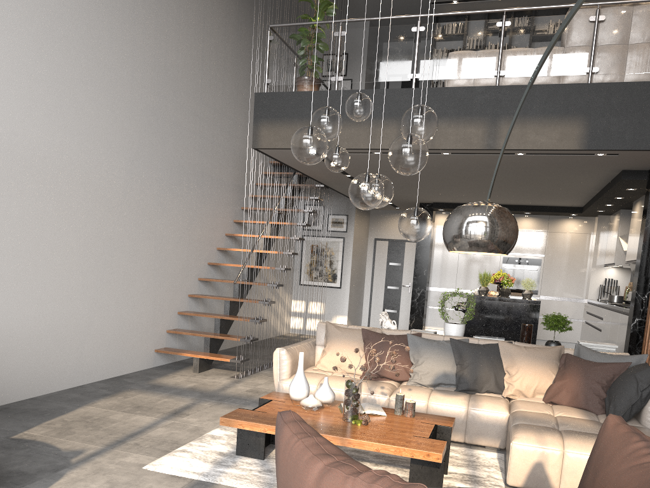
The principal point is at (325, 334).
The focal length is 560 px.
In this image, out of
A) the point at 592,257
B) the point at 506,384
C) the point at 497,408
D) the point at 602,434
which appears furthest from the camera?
the point at 592,257

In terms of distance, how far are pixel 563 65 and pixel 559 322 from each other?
2.44 metres

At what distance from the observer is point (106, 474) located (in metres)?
3.49

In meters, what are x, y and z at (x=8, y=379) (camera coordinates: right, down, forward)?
(-2.77, 0.39, 4.87)

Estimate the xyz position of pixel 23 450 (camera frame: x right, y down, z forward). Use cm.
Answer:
(-206, 79, 381)

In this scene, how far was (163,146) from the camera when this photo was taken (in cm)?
664

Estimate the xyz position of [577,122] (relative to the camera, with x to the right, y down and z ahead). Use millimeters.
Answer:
(2377, -1986, 5220)

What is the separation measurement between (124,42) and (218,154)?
7.20 ft

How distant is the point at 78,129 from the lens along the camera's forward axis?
210 inches

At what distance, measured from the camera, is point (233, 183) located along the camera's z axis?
27.5 feet

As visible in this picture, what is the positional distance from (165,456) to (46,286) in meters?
2.36

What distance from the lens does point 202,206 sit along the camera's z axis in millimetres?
7598

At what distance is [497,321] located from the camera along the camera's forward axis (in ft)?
23.4

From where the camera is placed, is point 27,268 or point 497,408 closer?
point 497,408

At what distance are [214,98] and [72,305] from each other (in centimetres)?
377

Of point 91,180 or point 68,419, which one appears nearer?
point 68,419

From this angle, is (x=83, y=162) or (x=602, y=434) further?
(x=83, y=162)

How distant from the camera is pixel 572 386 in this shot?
455 cm

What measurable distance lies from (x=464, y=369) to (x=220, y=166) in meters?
4.90

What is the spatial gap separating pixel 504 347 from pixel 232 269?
487cm

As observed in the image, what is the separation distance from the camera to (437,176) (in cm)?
726

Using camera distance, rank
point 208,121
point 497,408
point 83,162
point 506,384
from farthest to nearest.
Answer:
point 208,121, point 83,162, point 506,384, point 497,408

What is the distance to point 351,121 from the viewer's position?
588 centimetres
